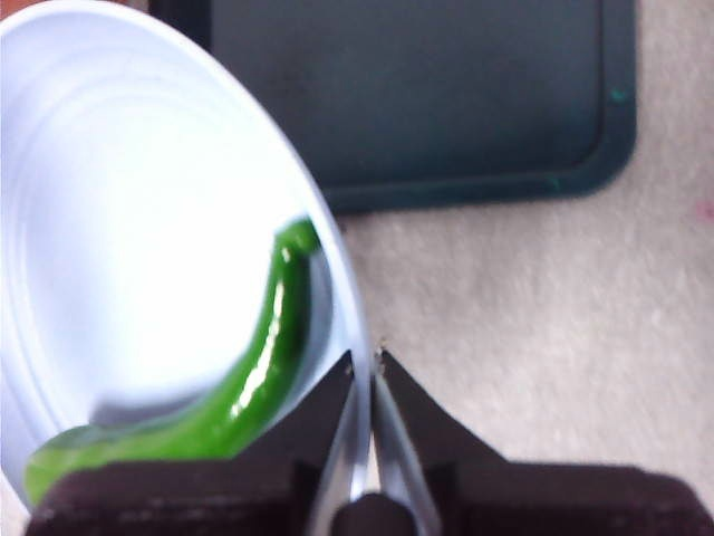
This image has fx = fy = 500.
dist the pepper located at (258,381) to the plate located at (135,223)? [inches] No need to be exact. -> About 3 in, straight-line.
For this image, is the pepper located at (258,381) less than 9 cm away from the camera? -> no
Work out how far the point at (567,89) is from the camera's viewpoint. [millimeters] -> It's about 216 mm away.
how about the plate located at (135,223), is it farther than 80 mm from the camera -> yes
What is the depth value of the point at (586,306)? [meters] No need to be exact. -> That's 0.21 m.
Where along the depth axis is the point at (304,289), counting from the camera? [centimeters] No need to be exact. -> Maybe 15 cm.
